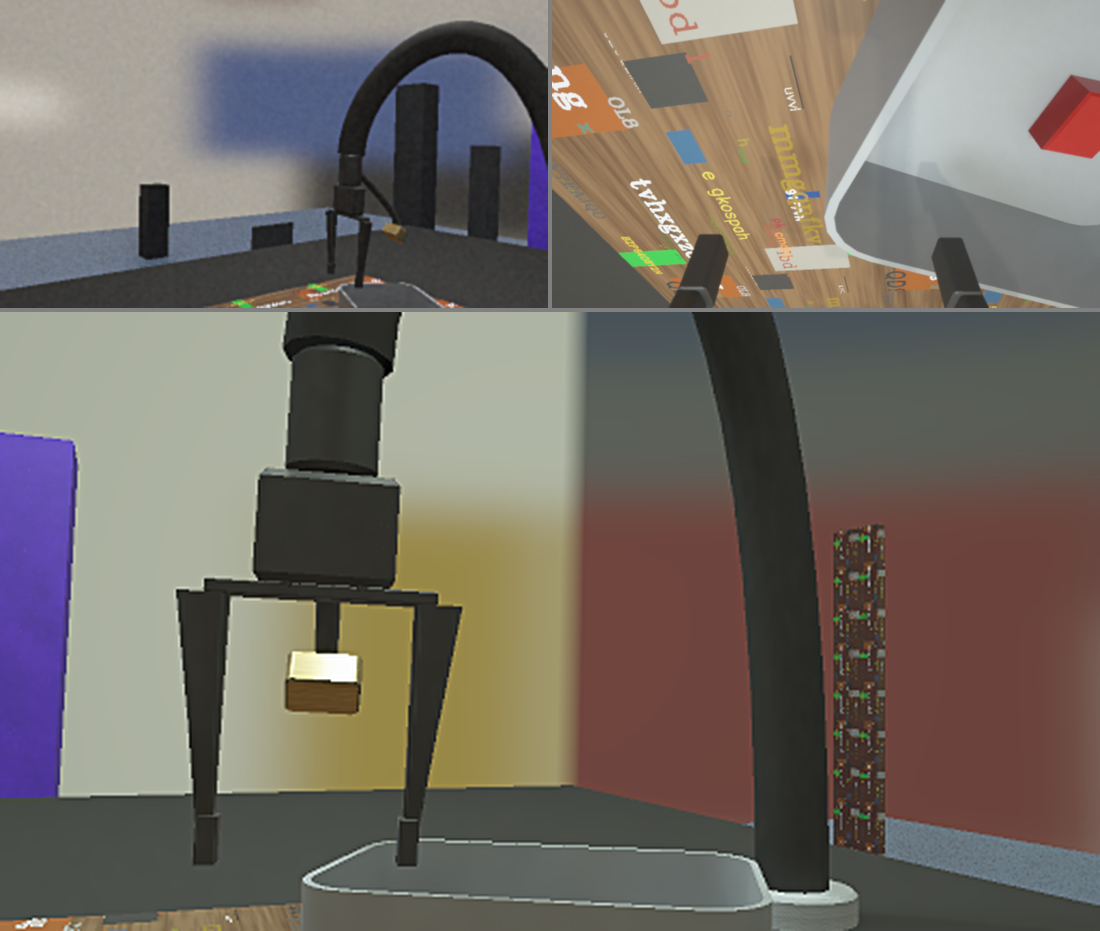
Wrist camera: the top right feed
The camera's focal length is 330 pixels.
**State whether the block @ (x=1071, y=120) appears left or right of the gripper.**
right

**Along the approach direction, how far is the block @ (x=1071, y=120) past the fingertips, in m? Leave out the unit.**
0.051

